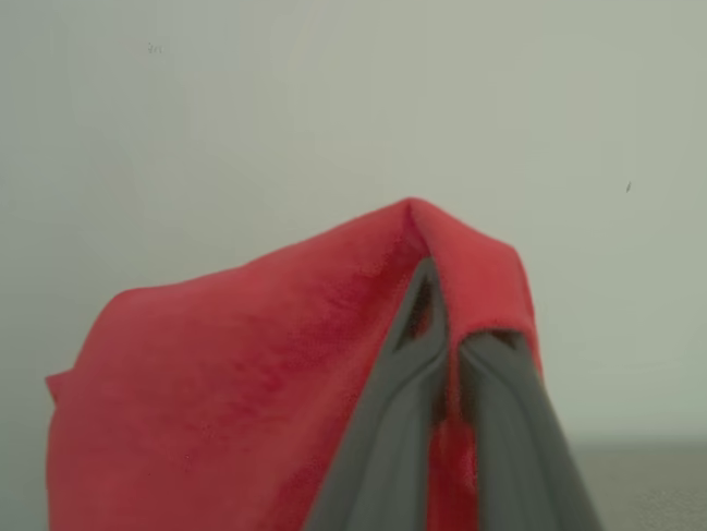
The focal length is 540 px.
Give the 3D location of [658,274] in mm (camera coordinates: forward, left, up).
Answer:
(450, -274, -8)

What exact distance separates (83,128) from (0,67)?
51 millimetres

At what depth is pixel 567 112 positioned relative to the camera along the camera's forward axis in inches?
14.28

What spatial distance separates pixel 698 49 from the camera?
33.4 cm

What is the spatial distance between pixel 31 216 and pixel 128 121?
0.318 feet

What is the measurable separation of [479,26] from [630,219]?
0.691 ft

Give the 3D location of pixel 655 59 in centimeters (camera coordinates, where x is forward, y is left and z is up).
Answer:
(33.7, -20.6, 14.1)

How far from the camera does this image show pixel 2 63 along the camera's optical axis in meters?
0.322

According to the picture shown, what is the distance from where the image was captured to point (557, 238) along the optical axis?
43.1 cm

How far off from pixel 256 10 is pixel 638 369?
0.474m

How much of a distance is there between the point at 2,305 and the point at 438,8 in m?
0.362

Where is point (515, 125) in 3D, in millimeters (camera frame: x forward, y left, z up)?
(367, -116, 99)

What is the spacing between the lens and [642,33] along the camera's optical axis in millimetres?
325

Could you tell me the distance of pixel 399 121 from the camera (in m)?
0.360

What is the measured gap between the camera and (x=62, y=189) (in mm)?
372

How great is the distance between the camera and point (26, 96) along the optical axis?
1.099 feet

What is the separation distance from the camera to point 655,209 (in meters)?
0.414

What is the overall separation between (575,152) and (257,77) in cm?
23.1
